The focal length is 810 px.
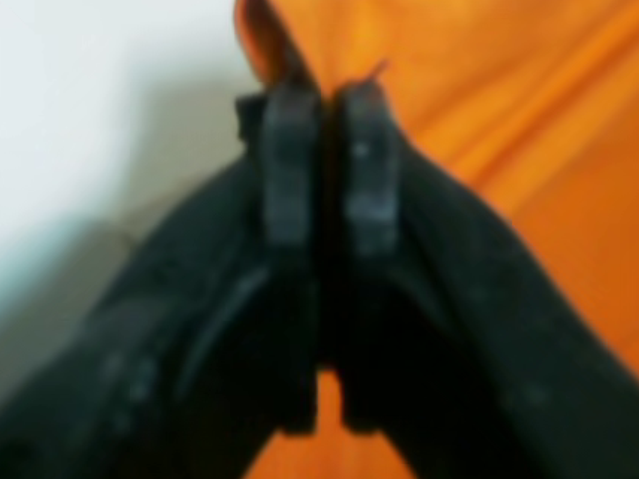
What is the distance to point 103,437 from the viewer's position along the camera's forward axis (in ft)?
0.22

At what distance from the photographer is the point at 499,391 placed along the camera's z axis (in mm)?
68

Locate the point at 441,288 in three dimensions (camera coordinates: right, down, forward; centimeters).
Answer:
(1.2, 0.5, 8.1)

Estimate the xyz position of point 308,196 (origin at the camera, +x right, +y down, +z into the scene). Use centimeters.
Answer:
(-0.1, -0.5, 9.2)

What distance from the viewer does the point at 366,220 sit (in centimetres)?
8.8

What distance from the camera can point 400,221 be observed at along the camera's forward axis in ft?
0.30

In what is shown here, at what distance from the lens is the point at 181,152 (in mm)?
168

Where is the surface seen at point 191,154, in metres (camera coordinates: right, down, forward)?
(-0.026, -0.018, 0.170)

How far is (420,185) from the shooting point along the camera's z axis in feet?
0.31

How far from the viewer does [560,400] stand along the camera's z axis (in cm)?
6.6

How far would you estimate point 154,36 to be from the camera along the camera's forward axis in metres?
0.16

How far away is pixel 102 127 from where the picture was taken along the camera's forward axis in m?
0.16
